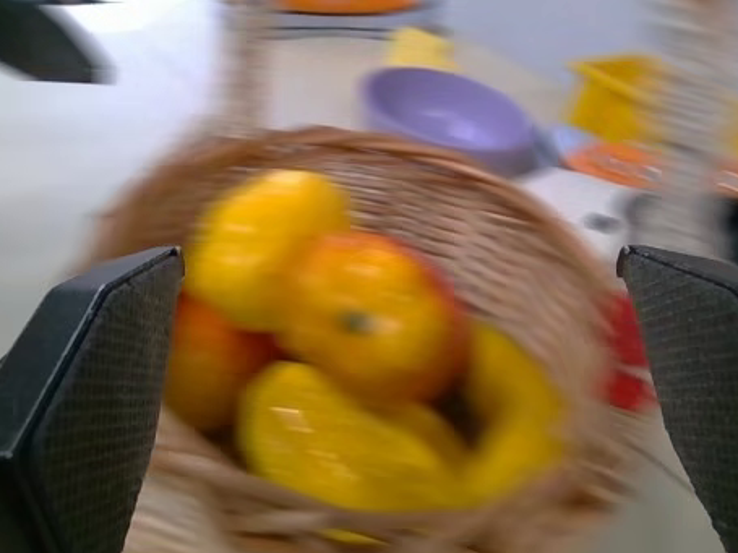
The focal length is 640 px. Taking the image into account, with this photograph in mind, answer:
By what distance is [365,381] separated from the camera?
8.14 inches

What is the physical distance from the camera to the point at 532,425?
234 millimetres

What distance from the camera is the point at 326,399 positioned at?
0.21m

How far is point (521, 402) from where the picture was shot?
24.7cm

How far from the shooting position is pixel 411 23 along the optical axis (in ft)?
2.51

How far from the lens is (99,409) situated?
68mm

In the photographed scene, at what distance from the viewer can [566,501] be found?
0.514ft

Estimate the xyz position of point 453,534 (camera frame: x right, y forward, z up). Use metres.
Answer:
(0.018, 0.142, -0.056)

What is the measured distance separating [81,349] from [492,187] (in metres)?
0.23

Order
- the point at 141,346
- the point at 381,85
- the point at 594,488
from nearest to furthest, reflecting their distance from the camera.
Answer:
the point at 141,346 < the point at 594,488 < the point at 381,85

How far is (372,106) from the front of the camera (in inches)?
20.04

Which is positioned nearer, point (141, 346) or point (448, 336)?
point (141, 346)

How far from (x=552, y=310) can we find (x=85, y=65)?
202 mm

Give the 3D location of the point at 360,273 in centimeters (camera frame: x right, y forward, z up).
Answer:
(-0.3, 20.8, 0.1)

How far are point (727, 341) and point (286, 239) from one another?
0.16 metres

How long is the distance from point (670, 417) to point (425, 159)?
0.664ft

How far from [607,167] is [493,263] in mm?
255

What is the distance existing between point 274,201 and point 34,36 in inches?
3.76

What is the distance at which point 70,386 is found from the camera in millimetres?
63

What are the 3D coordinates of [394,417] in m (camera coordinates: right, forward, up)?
(0.008, 0.213, -0.046)

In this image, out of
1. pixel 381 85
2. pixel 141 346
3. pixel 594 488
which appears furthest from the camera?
pixel 381 85

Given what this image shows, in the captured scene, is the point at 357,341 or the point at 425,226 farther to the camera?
the point at 425,226
